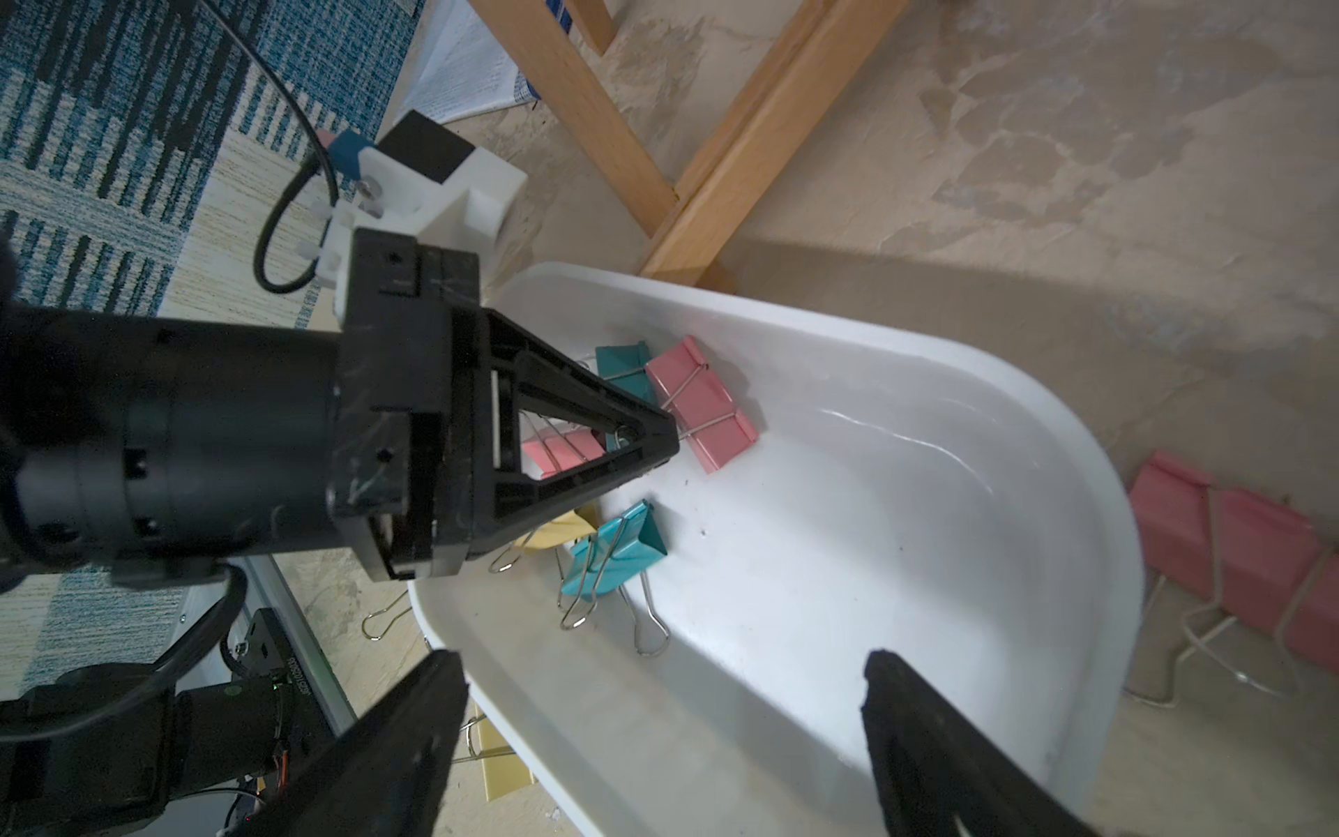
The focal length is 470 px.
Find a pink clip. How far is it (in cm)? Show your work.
Pixel: (718, 428)
Endpoints: (663, 354), (734, 457)
Apparent size = √((734 − 663)² + (457 − 354)²) = 125 px
Actual size ≈ 5.0 cm
Depth = focal length × actual size / apparent size = 470 × 5.0 / 125 = 18.8 cm
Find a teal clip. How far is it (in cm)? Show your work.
Pixel: (597, 573)
Endpoints: (561, 588), (656, 525)
Apparent size = √((656 − 561)² + (588 − 525)²) = 114 px
Actual size ≈ 5.5 cm
Depth = focal length × actual size / apparent size = 470 × 5.5 / 114 = 22.7 cm
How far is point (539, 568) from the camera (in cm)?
25.6
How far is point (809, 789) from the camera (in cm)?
16.6
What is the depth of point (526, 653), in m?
0.21
